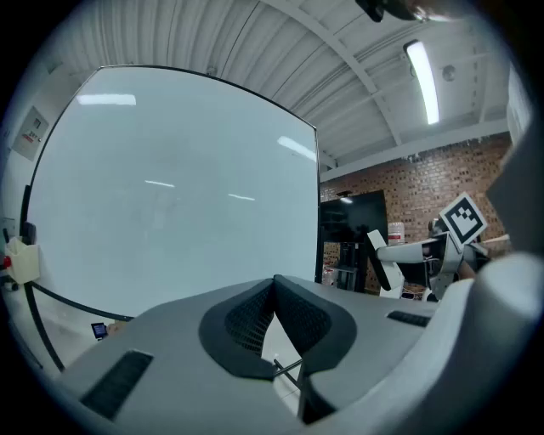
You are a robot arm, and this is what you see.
Q1. Camera distance of the point at (169, 217), in centimeters?
A1. 24.6

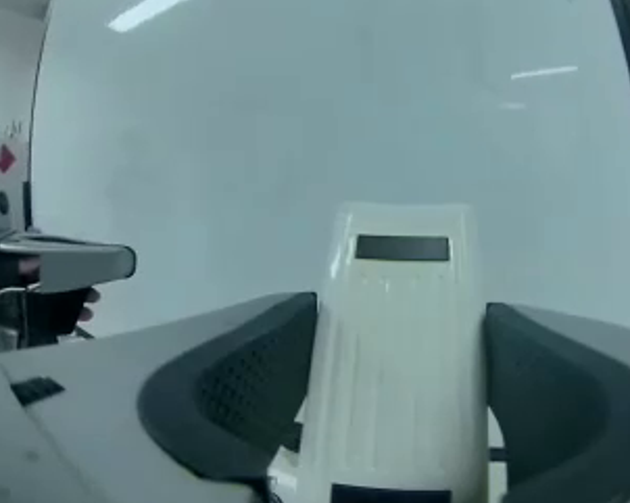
Q2. Camera distance of the point at (226, 364), in centimeters?
A2. 8.3

